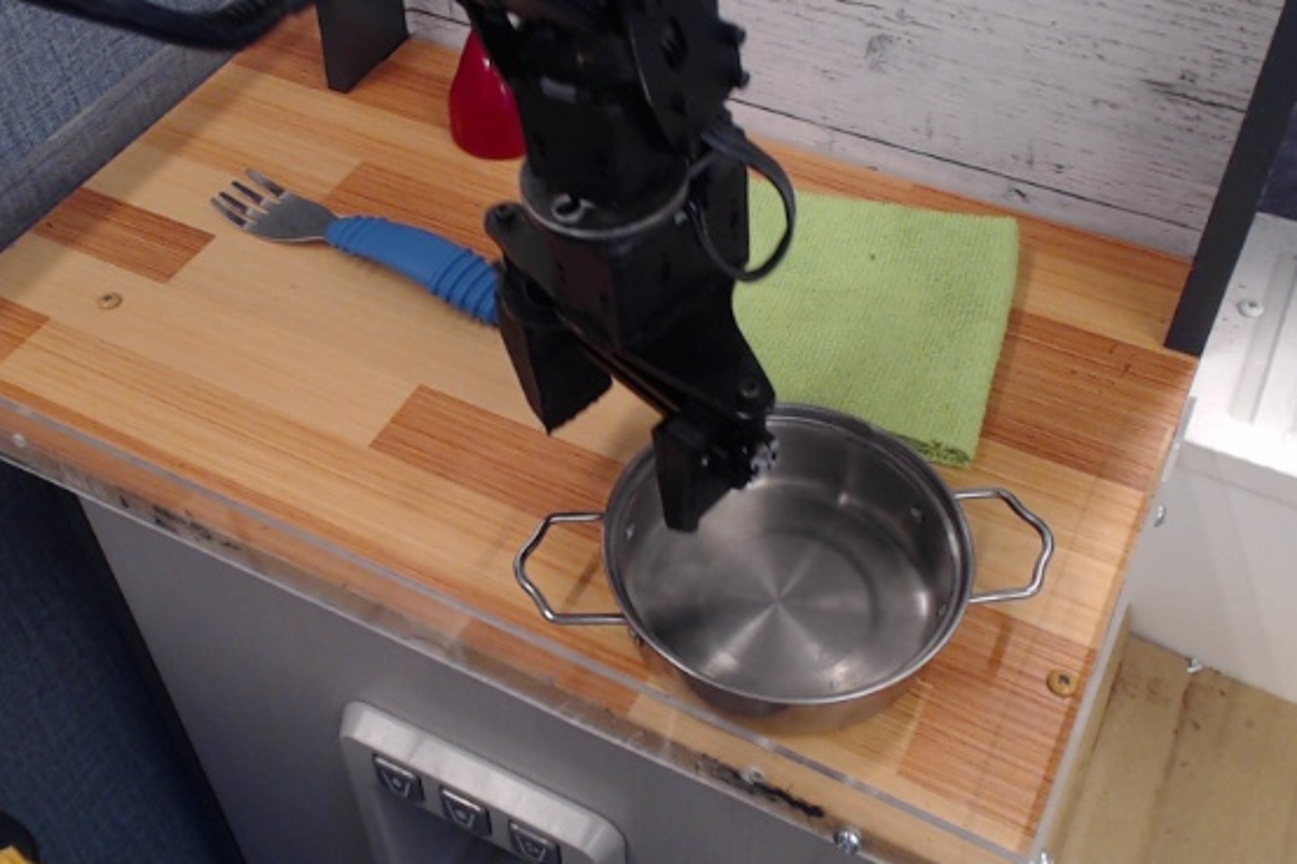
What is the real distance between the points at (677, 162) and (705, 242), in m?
0.030
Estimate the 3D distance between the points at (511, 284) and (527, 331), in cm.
1.4
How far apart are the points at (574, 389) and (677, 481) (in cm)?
6.6
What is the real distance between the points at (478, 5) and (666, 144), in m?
0.051
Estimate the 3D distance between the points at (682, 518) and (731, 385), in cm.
5.6
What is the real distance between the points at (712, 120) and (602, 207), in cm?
3.3
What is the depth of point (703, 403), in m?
0.356
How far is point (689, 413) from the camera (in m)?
0.359
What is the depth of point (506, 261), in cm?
40.5
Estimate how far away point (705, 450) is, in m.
0.358
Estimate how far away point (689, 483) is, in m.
0.365
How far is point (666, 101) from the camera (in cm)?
30.3
